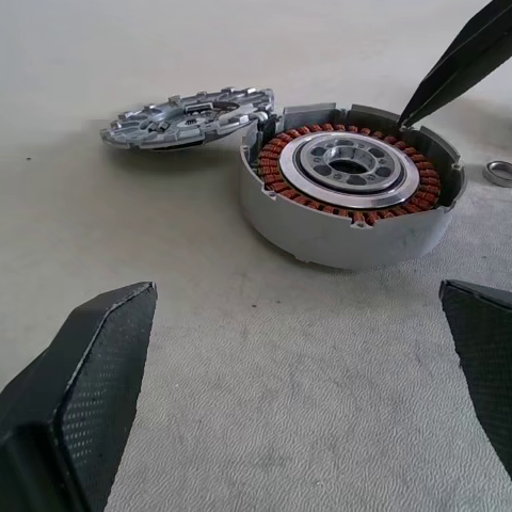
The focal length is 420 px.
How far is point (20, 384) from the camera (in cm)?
6.1
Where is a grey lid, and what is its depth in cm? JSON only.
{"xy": [195, 120], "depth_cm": 23.7}
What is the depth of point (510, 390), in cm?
7.4
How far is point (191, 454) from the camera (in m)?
0.131
